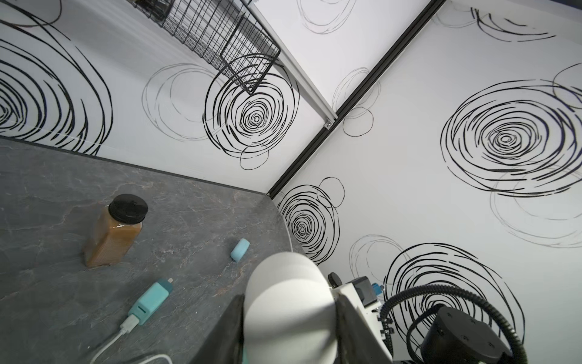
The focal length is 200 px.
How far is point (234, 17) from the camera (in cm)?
41.7
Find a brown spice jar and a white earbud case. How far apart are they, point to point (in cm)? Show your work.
Brown spice jar: at (112, 232), depth: about 27.2 cm
White earbud case: at (287, 284), depth: about 8.1 cm
Gap in the image plane: about 23.6 cm
Depth gap = 27.2 - 8.1 = 19.1 cm
Total distance = sqrt(gap in the image plane^2 + depth gap^2) = sqrt(23.6^2 + 19.1^2) = 30.4 cm
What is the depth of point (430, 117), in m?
0.676
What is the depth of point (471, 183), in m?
0.593
